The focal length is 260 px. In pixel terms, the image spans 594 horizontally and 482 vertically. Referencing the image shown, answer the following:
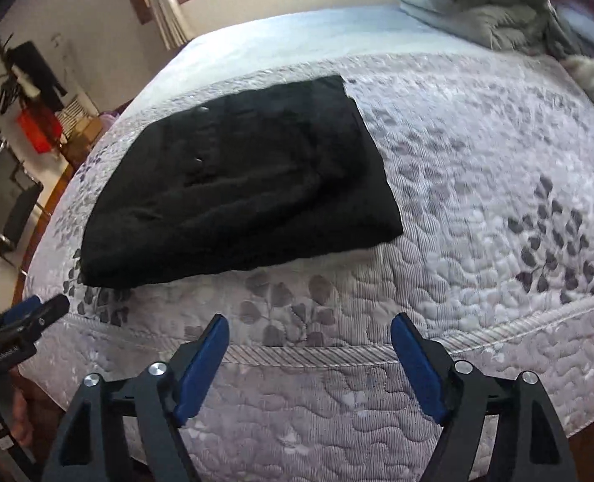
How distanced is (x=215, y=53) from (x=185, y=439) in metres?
1.158

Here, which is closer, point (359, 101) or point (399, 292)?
point (399, 292)

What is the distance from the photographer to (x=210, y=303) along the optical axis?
8.92 inches

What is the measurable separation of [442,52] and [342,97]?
1.828 ft

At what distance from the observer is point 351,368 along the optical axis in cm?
17.7

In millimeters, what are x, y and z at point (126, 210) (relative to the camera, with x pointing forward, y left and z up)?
(219, 175, 32)

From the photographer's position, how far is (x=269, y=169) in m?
0.216

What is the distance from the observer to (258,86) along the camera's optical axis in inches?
19.53

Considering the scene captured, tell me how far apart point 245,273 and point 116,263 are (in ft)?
0.426

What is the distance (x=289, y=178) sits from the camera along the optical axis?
20.4 cm

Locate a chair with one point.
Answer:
(7, 206)

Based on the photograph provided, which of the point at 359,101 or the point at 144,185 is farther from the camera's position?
the point at 359,101

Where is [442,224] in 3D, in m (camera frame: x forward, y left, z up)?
(0.215, -0.138, 0.016)

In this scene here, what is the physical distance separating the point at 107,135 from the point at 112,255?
0.709 meters

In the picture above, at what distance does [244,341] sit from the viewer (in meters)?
0.205

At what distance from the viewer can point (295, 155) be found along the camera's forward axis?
22.1 cm

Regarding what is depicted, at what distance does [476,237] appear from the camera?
200 mm

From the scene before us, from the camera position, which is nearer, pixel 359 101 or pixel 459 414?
pixel 459 414
